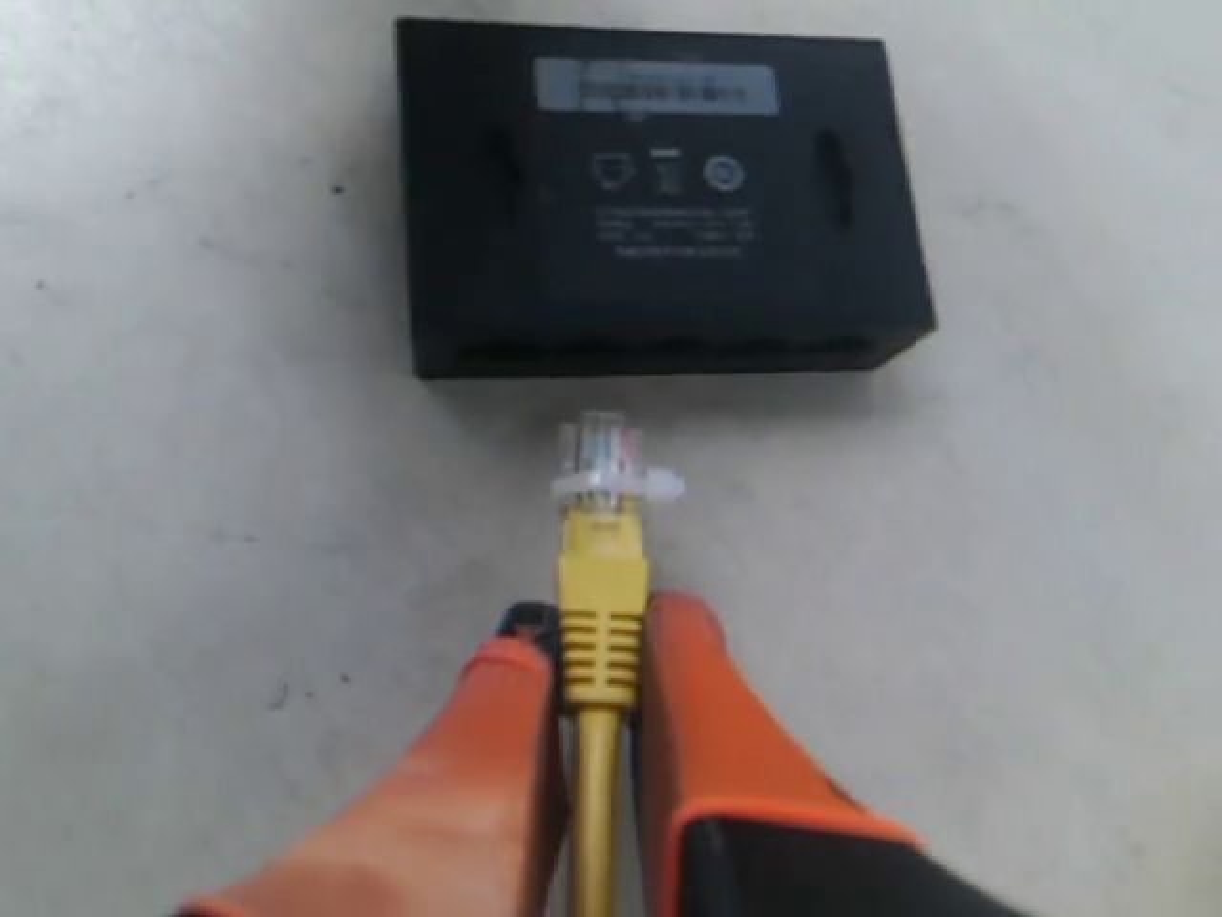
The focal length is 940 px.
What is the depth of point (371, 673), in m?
0.14
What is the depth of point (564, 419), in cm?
15.8
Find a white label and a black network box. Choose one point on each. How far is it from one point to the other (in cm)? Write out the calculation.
White label: pixel (638, 86), depth ≈ 15.1 cm
Black network box: pixel (638, 201), depth ≈ 14.5 cm
Difference in the image plane ≈ 1.9 cm
Depth difference = 15.1 - 14.5 = 0.6 cm
Distance = sqrt(difference in the image plane^2 + depth difference^2) = sqrt(1.9^2 + 0.6^2) = 2.0 cm
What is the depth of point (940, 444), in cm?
16.8
